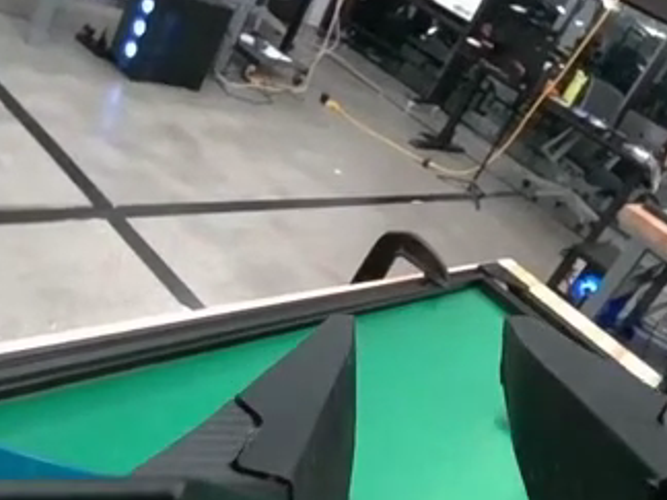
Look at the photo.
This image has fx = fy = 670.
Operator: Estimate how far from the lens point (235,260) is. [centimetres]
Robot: ~226.8 cm
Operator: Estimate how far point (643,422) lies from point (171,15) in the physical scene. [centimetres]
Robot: ~329.7 cm
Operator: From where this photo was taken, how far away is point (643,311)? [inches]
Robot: ~106.9 in
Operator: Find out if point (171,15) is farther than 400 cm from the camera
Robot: no
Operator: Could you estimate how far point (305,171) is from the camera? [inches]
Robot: ~126.7 in
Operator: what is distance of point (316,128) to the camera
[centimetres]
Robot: ~381.7 cm
